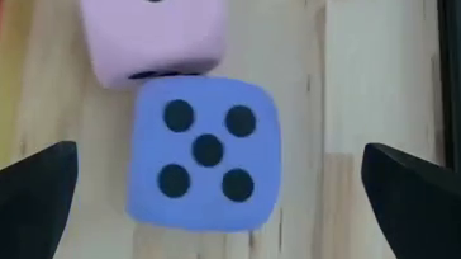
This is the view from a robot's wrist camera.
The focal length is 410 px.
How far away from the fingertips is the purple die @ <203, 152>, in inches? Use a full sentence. Right now, the purple die @ <203, 152> is 4.1 in from the gripper tips.
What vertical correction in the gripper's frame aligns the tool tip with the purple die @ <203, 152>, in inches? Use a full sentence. The gripper's vertical error to the purple die @ <203, 152>, expressed in its own frame, is 2.0 in down.
